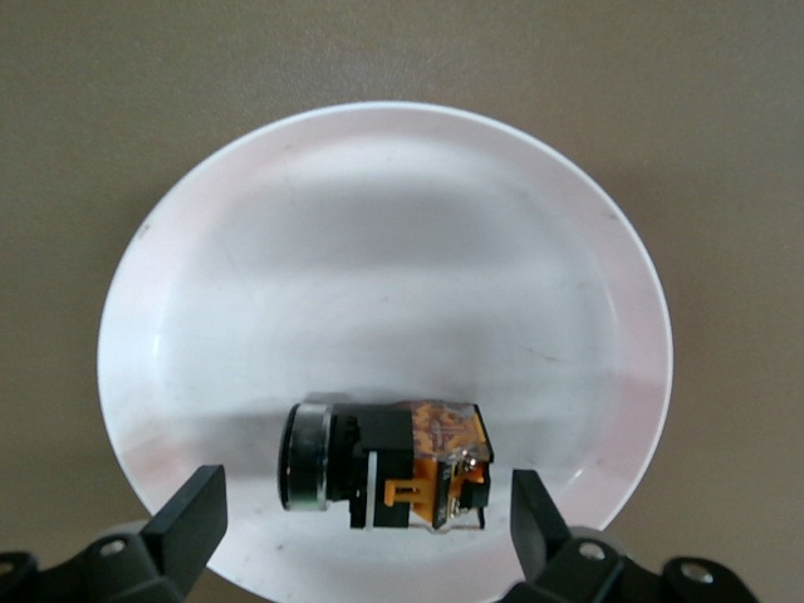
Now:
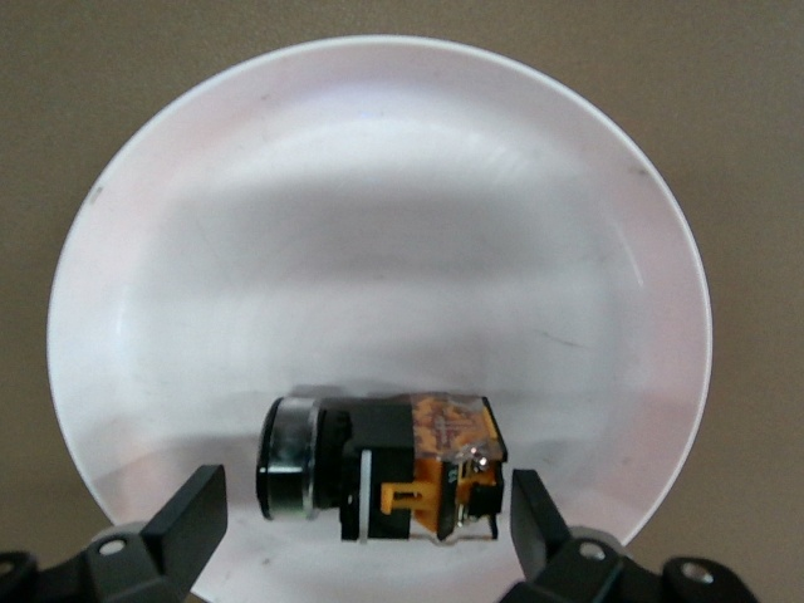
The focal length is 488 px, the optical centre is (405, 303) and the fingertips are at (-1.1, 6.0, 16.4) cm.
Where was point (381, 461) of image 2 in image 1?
[385, 460]
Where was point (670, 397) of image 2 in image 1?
[638, 398]
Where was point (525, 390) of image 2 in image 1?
[511, 398]
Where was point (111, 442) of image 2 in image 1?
[145, 441]
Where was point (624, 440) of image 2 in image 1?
[599, 439]
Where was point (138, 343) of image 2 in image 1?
[172, 356]
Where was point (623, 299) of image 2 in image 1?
[598, 322]
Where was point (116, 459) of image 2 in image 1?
[149, 455]
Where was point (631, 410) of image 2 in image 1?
[604, 413]
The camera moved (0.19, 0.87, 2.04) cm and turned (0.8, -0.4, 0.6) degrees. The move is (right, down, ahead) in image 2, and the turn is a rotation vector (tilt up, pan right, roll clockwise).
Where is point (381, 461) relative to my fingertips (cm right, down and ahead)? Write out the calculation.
Same point in image 1: (385, 460)
Lens distortion: small
Without the rotation = (385, 460) rotated by (-0.8, 0.4, -0.6) degrees = (390, 468)
Parallax in x = 390 − 381 = 9 px, too small to triangulate
Depth by eye ≈ 12.6 cm
Right of the camera = (x − centre x) × depth ÷ focal length = (381 − 405) × 12.6 ÷ 488 = -0.6 cm
Down from the camera = (y − centre y) × depth ÷ focal length = (461 − 303) × 12.6 ÷ 488 = 4.1 cm
From the fingertips = (right, down, depth) − fingertips = (-0.6, 4.1, 12.6) − (-1.1, 6.0, 16.4) = (0.5, -1.9, -3.8) cm
Would closing now pinch that exact spot? no
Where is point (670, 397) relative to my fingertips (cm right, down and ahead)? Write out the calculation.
Same point in image 1: (638, 398)
Lens distortion: small
Without the rotation = (638, 398) rotated by (-0.8, 0.4, -0.6) degrees = (644, 403)
Parallax in x = 644 − 670 = -26 px
Pixels from centre = 644 − 405 = 239 px
Depth = (focal length × move right − pixels from centre × move ahead) ÷ parallax = (488 × 0.19 − 239 × 2.04) ÷ (-26) = (92.72 − 487.56) ÷ (-26) = -394.84 ÷ (-26) = 15.2 cm
Right of the camera = (x − centre x) × depth ÷ focal length = (670 − 405) × 15.2 ÷ 488 = 8.3 cm
Down from the camera = (y − centre y) × depth ÷ focal length = (397 − 303) × 15.2 ÷ 488 = 2.9 cm
From the fingertips = (right, down, depth) − fingertips = (8.3, 2.9, 15.2) − (-1.1, 6.0, 16.4) = (9.4, -3.1, -1.2) cm
Would closing now pinch that exact spot? no
